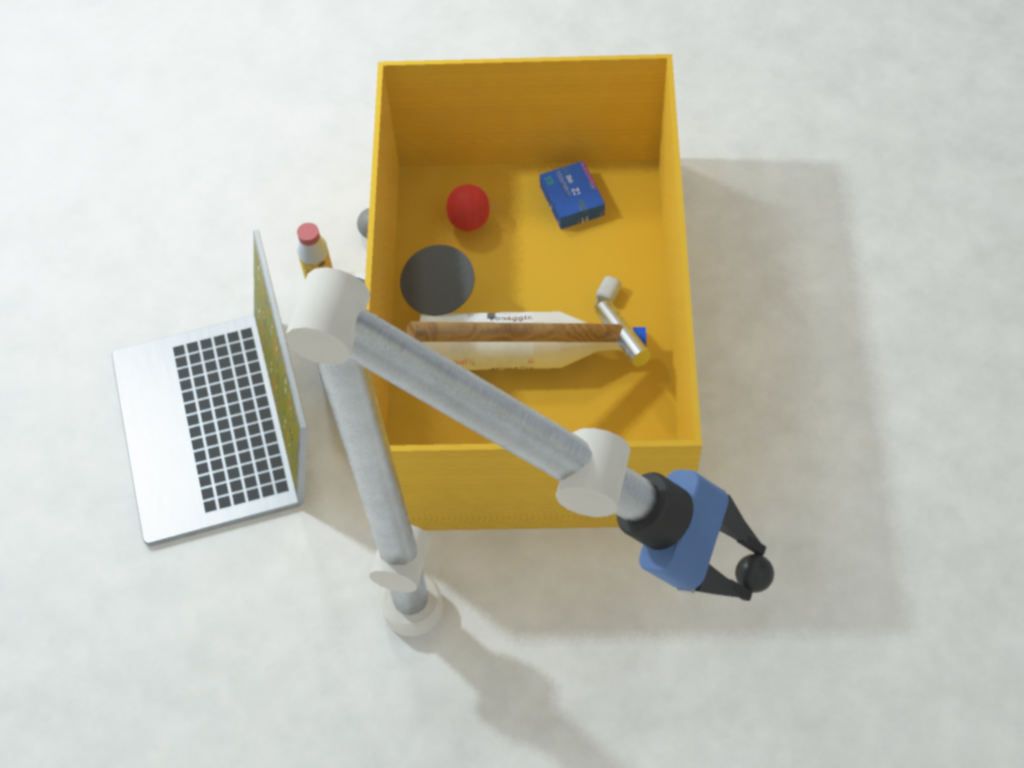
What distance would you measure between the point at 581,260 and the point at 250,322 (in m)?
0.473

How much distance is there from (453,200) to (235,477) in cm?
49.7

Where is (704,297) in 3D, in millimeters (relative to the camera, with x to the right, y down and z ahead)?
(269, -121, 2050)

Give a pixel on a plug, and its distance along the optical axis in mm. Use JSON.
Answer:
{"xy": [608, 290], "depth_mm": 2030}

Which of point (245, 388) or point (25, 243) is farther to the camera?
point (25, 243)

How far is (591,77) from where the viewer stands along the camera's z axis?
79.44 inches

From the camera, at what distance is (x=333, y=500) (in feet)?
6.270

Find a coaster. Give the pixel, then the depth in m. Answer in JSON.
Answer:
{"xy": [437, 280], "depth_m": 1.977}

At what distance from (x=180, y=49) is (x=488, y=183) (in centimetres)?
56.6

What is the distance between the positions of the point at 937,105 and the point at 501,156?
0.663 meters

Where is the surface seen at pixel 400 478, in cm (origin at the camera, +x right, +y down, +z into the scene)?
(-13.3, 11.3, 175.6)

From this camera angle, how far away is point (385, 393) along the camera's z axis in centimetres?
195.1

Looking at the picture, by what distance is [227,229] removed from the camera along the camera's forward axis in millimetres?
2139

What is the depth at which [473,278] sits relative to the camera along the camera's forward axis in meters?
1.969

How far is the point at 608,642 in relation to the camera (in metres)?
1.800

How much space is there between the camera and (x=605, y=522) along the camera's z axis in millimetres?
1865

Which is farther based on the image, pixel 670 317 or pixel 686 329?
pixel 670 317

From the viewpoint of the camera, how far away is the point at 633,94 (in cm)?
204.8

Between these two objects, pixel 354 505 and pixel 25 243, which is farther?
pixel 25 243
